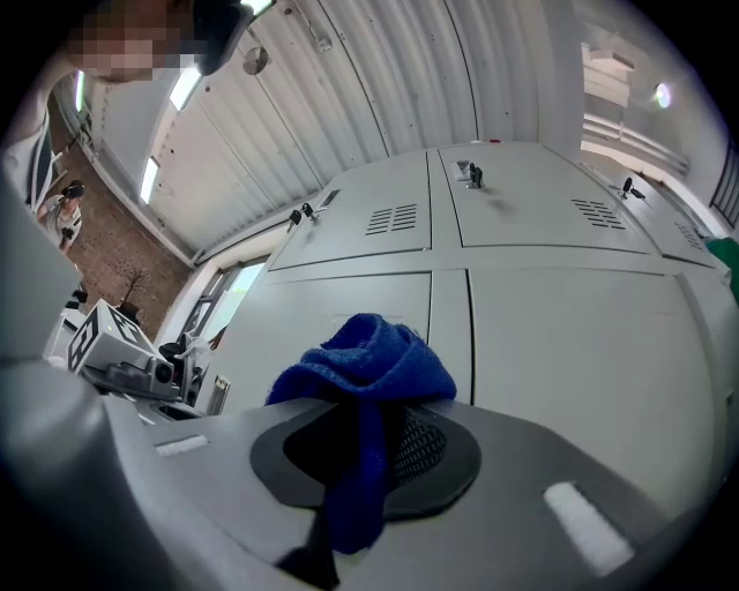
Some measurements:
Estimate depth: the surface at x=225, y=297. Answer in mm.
That's 2147 mm.
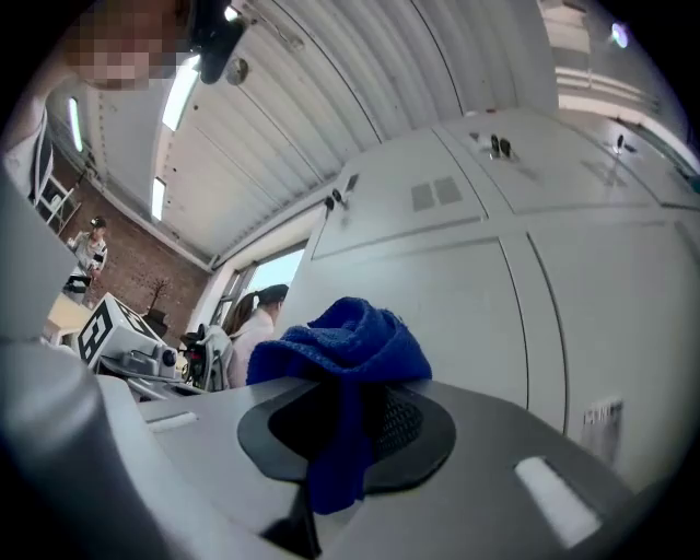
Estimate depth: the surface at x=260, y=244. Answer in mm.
That's 2294 mm.
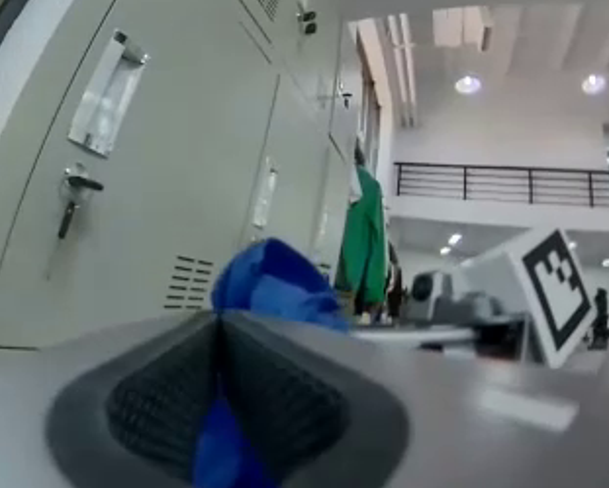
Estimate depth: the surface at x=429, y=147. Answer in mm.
That's 6030 mm.
